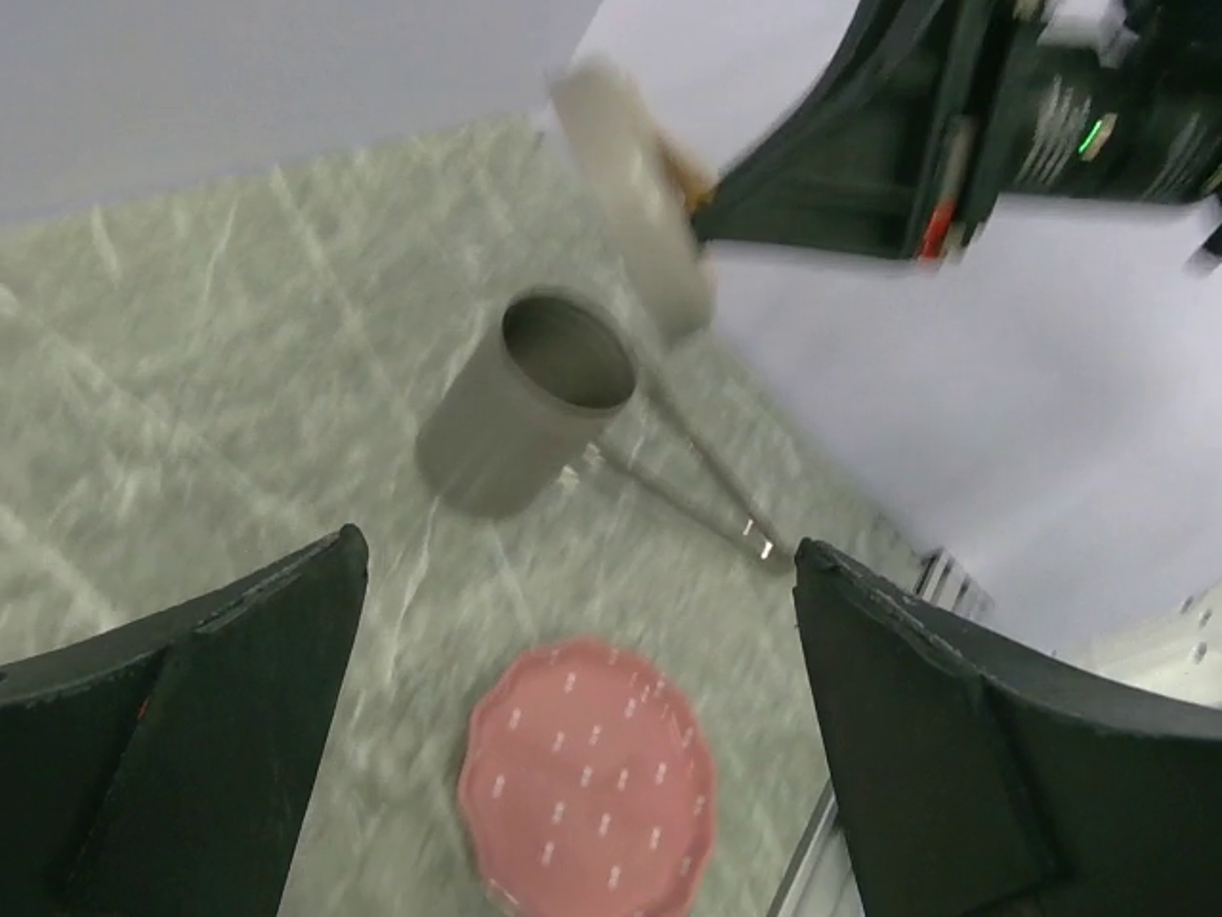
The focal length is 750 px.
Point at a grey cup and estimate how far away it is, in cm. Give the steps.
Position in the image: (531, 352)
Endpoints: (436, 494), (604, 317)
Size in pixels = √((604 − 436)² + (494 − 317)²) = 244 px
Physical size ≈ 18.0 cm
Distance from the camera = focal length × physical size ÷ size in pixels = 750 × 18.0 ÷ 244 = 55.3 cm
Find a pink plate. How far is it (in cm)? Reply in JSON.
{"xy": [587, 784], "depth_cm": 50.6}
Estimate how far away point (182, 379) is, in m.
0.506
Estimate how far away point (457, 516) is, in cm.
56.5
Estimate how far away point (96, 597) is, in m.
0.419
